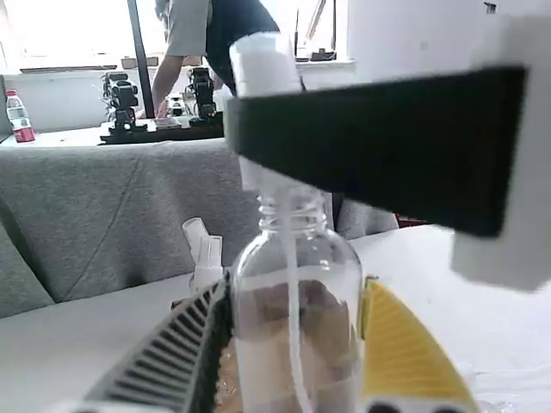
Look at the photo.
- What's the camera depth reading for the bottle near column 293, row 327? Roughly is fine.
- 111 mm
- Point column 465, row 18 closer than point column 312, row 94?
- no
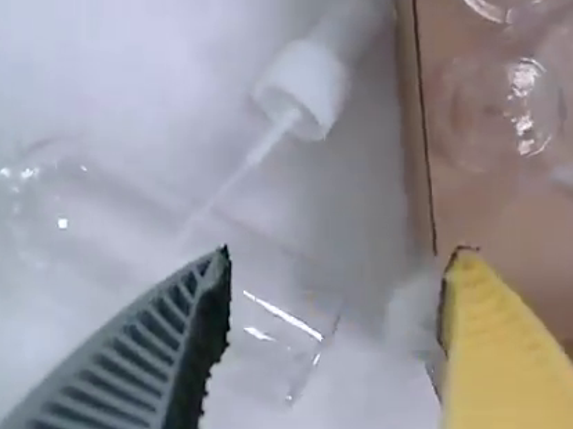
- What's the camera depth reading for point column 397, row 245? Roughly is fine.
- 198 mm
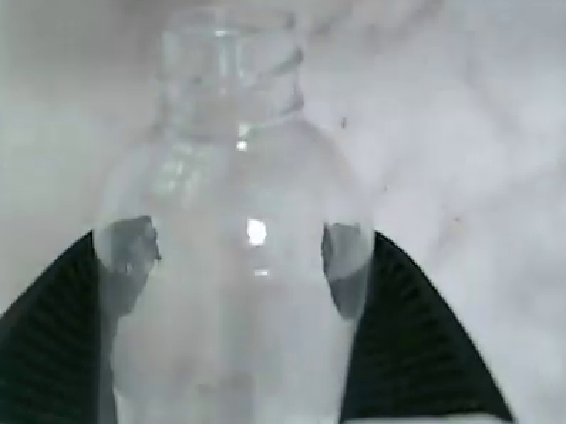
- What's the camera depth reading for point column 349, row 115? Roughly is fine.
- 154 mm
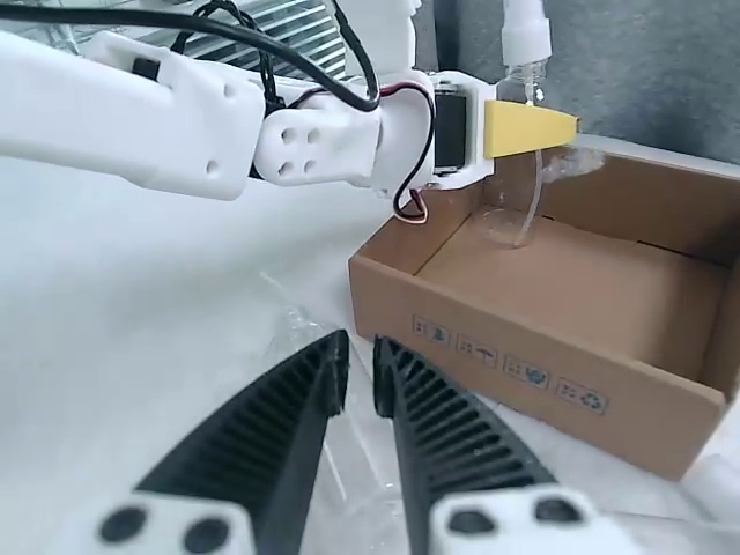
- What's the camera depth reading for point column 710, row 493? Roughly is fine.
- 195 mm
